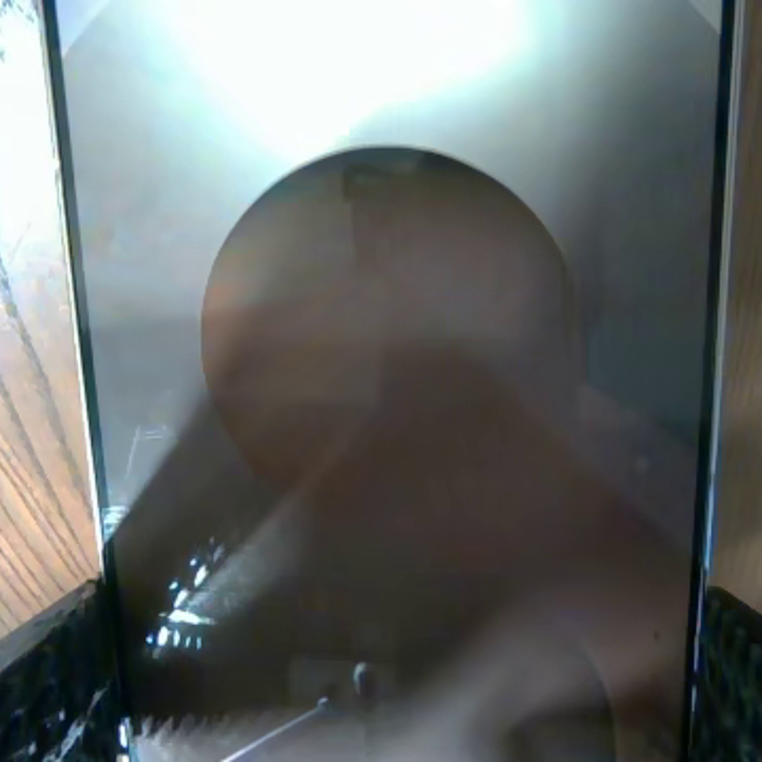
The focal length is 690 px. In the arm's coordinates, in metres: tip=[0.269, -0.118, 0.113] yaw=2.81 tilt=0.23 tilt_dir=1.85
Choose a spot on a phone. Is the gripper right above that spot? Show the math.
Phone: pixel (401, 187)
Where the gripper would land: (415, 624)
Gap right in the image ~ 0.000 m
Gap up in the image ~ 0.054 m
Image right, in the arm's axes = (cos(yaw), sin(yaw)) = (cos(2.81), sin(2.81)) = (-0.946, 0.326)
Image up, in the arm's axes = (-sin(yaw), cos(yaw)) = (-0.326, -0.946)
Move = gap right * image right + gap up * image up = 0.000 * (-0.946, 0.326) + 0.054 * (-0.326, -0.946) = (-0.018, -0.051) m
Target = tip + move = (0.269, -0.118) + (-0.018, -0.051) = (0.251, -0.169) m
Distance to move = sqrt((-0.018)**2 + (-0.051)**2) = 0.054 m
Lined up (within 0.02 m)? 0.054 >= 0.02, so no
